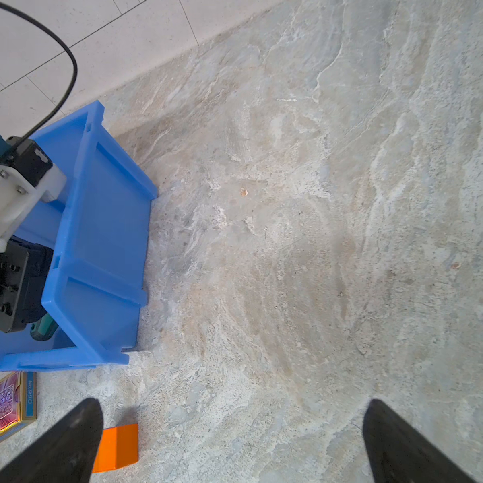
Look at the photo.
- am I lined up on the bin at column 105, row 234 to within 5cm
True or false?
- False.
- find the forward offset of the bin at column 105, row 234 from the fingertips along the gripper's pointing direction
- Around 19.1cm forward.
